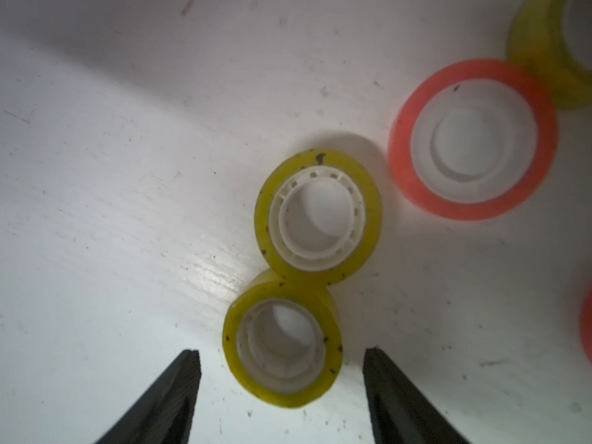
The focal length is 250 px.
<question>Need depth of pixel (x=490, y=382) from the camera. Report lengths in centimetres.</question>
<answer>Approximately 10.8 cm</answer>
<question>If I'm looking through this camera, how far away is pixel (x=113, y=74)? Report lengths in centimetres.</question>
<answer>Approximately 11.1 cm</answer>
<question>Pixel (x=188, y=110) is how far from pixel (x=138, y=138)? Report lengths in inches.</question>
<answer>Approximately 1.1 in</answer>
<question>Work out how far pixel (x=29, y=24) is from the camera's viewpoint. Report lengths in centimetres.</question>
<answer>Approximately 11.3 cm</answer>
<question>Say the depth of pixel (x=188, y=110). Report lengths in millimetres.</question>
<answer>Approximately 109 mm</answer>
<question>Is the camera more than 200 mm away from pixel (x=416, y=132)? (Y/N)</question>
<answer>N</answer>
